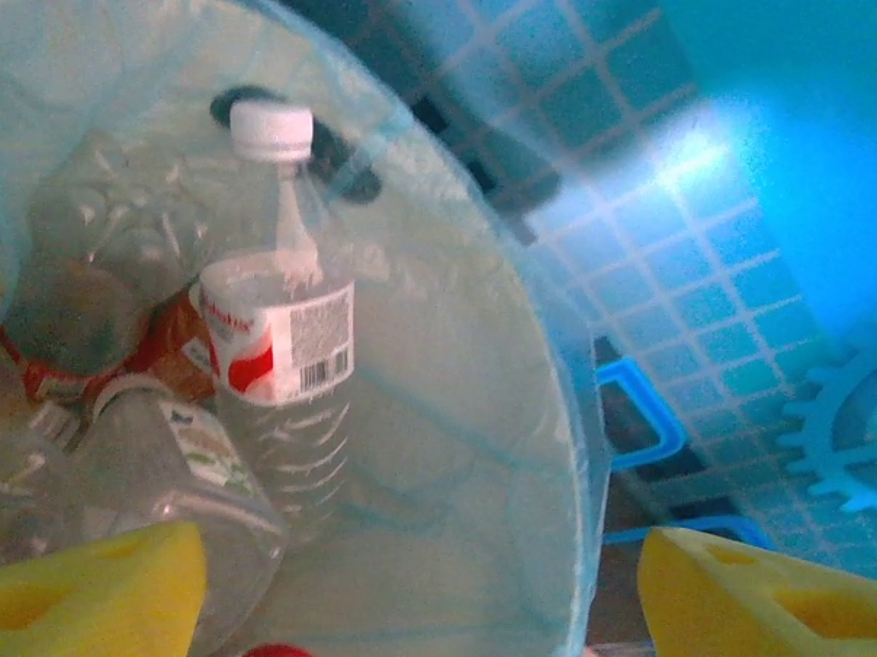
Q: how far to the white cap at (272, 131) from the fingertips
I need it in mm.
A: ~164 mm
